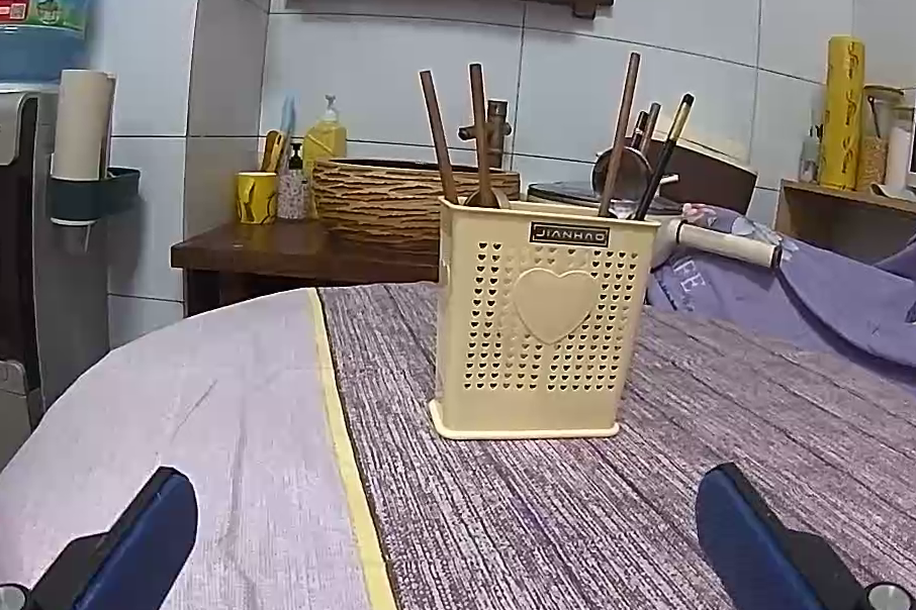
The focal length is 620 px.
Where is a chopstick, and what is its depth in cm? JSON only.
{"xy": [441, 144], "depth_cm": 43.2}
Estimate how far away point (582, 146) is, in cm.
138.9
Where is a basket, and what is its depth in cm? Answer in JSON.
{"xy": [542, 290], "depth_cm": 39.1}
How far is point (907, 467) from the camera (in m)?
0.368
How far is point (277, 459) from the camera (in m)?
0.360
